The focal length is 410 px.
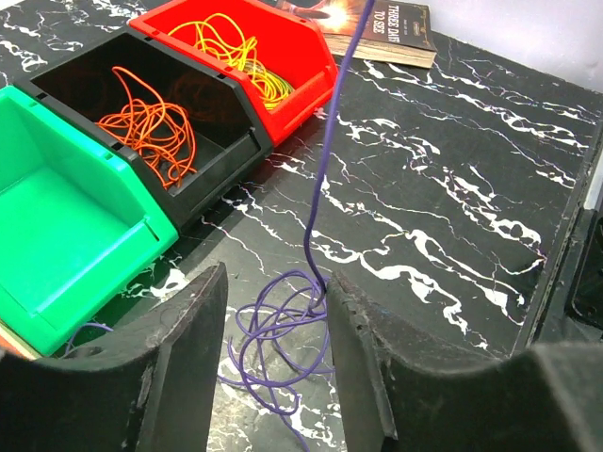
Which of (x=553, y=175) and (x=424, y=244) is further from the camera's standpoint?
(x=553, y=175)

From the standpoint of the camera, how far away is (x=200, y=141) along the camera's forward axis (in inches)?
15.80

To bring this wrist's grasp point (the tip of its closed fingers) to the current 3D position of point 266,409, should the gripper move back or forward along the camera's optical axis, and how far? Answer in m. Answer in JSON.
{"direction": "forward", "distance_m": 0.120}

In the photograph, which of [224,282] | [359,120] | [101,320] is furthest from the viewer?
[359,120]

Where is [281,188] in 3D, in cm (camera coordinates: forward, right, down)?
(38.0, -1.9, -3.4)

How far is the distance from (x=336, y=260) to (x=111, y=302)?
0.592 feet

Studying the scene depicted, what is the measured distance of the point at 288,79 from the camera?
455 millimetres

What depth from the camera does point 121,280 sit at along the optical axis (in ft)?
0.91

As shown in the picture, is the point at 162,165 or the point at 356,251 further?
the point at 162,165

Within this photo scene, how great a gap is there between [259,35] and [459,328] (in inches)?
13.79

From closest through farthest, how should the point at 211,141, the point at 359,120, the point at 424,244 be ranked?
the point at 424,244
the point at 211,141
the point at 359,120

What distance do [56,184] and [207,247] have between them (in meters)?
0.15

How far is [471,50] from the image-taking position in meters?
0.55

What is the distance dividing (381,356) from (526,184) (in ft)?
1.32

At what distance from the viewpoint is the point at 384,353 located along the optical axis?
0.250ft

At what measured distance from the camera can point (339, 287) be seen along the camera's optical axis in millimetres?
123

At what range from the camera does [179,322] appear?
91mm

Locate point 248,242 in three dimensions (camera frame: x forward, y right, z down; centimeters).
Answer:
(34.3, -4.5, 1.4)

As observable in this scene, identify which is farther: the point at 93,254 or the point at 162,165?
the point at 162,165

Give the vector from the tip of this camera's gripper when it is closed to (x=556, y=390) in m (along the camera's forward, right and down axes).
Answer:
(-0.116, 0.031, -0.006)

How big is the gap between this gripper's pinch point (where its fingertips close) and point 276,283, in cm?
17.7

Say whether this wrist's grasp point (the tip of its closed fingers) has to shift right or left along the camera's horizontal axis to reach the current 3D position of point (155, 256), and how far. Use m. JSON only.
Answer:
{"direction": "left", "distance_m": 0.097}

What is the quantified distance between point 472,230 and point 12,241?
394 mm

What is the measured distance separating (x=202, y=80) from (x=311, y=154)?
12.6cm

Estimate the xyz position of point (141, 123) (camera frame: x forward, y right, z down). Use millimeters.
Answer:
(393, -157, -101)

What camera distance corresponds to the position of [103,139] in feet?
0.94

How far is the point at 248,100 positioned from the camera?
34.8 centimetres
